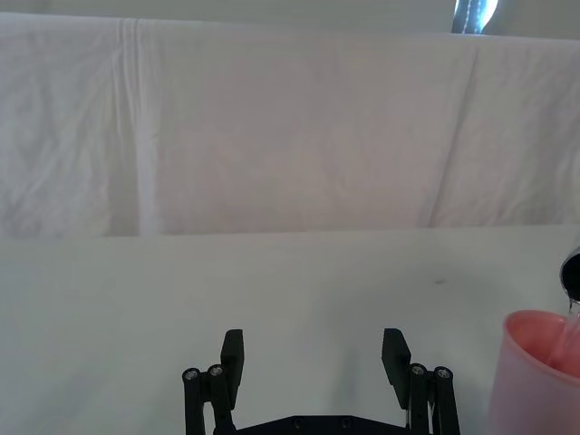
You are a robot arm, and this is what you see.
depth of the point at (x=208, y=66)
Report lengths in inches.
It's roughly 19.9 in from the lens.
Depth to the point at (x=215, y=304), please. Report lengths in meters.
It's roughly 0.414 m from the lens.
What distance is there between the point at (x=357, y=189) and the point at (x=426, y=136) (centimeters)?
Estimated: 14.4 cm.
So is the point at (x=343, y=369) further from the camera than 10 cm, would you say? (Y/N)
Y
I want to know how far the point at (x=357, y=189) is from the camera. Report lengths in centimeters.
63.0 cm or so.
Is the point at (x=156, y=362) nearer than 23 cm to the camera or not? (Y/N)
N
